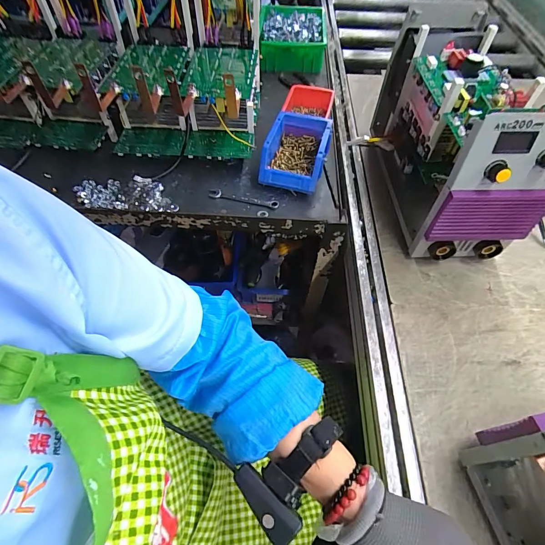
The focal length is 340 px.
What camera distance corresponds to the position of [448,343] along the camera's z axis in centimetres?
47.7

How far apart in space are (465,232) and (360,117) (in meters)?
0.546

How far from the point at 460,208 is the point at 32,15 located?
82.5 cm

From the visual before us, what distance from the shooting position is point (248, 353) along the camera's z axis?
333mm

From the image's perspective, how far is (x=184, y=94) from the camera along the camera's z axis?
0.566m

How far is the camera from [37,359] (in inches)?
6.97

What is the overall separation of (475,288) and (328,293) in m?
0.468

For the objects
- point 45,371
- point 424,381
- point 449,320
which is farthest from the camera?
point 449,320

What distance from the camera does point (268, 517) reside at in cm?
28.7

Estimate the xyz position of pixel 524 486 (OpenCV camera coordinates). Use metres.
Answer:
(0.268, 0.227, 0.357)

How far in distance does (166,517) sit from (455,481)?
317 millimetres

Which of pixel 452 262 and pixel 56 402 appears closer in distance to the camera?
pixel 56 402

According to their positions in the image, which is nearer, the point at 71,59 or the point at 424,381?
the point at 424,381

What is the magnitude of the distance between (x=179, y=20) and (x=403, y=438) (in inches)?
31.03

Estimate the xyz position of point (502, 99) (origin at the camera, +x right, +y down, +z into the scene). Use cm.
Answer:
(30.4, -22.9, 44.6)

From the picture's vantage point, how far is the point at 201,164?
652 mm

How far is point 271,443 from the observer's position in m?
0.308

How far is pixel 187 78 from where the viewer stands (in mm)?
627

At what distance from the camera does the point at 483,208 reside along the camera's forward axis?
446 millimetres

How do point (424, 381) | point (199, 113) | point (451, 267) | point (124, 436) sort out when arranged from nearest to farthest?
point (124, 436)
point (424, 381)
point (451, 267)
point (199, 113)

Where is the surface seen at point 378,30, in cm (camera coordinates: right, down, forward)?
(35.1, -80.2, 111.5)

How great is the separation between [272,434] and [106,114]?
65.9cm
